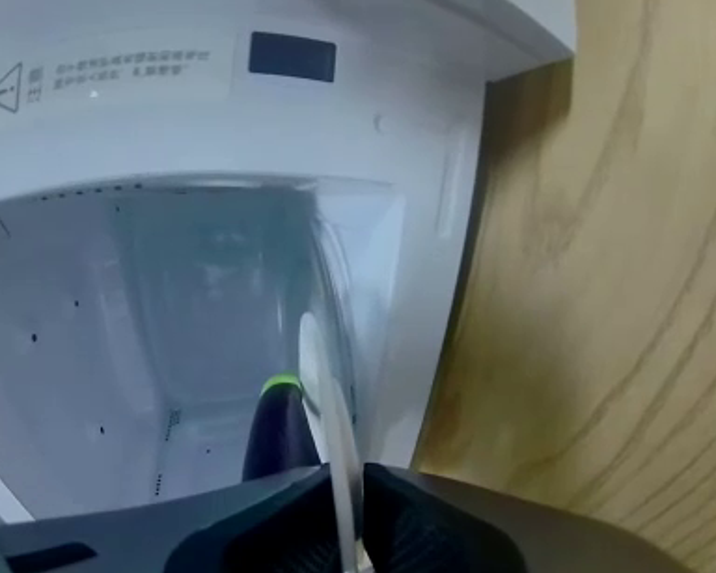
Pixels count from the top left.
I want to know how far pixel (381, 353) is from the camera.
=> 11.5 cm
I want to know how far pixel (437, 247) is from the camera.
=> 10.2 cm
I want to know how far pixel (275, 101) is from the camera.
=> 6.8 cm
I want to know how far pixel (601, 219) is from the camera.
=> 7.5 cm
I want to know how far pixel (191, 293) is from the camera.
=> 29.2 cm
